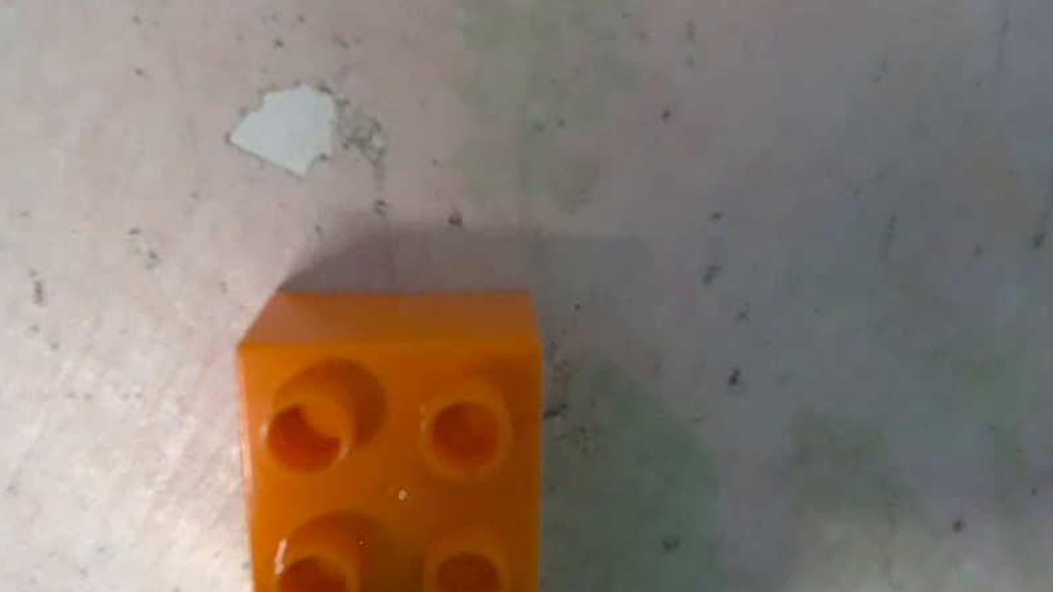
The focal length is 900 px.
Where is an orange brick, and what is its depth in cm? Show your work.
Pixel: (391, 389)
Endpoints: (246, 468), (540, 449)
Size in the image = √((540 − 246)² + (468 − 449)²) = 295 px
Real size ≈ 2.8 cm
Distance from the camera = focal length × real size / size in the image = 900 × 2.8 / 295 = 8.5 cm
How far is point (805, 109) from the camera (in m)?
0.107
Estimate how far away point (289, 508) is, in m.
0.086
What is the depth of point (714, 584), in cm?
12.1
